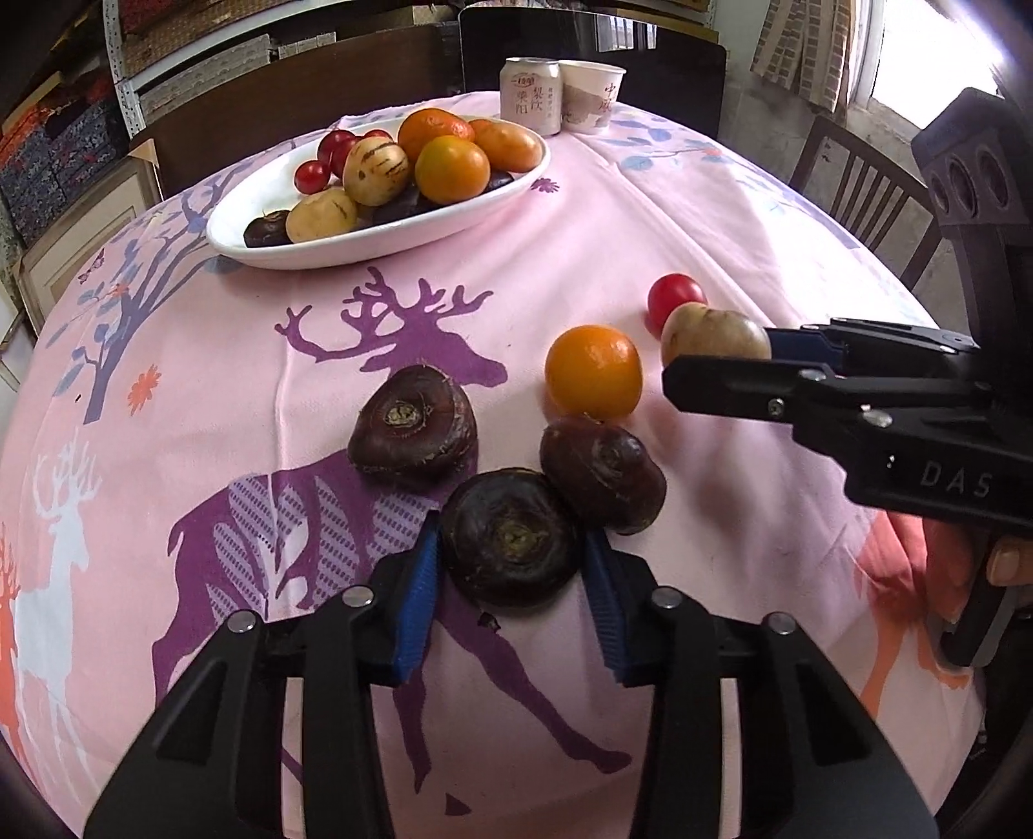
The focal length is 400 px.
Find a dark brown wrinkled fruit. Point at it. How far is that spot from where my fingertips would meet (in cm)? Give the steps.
Where the fingertips would meet: pixel (510, 529), depth ≈ 13.1 cm
Dark brown wrinkled fruit: pixel (511, 537), depth ≈ 10.5 cm
Ahead = object depth − fingertip depth = 10.5 − 13.1 = -2.6 cm
Right of the fingertips ≈ 0.0 cm
Down from the fingertips ≈ -0.4 cm
Total distance = √(ahead² + right² + down²) = √((-2.6)² + 0.0² + (-0.4)²) = 2.6 cm
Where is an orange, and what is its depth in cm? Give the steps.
Position in the image: (593, 368)
Opposite edges: (545, 372), (642, 372)
Size in the image = 642 − 545 = 97 px
Actual size ≈ 3.4 cm
Distance from the camera = focal length × actual size ÷ size in the image = 400 × 3.4 ÷ 97 = 14.0 cm
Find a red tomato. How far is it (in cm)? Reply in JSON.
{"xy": [676, 290], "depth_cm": 16.1}
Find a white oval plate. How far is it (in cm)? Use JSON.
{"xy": [266, 190], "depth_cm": 24.6}
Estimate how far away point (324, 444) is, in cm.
14.2
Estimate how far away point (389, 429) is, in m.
0.123
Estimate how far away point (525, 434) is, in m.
0.147
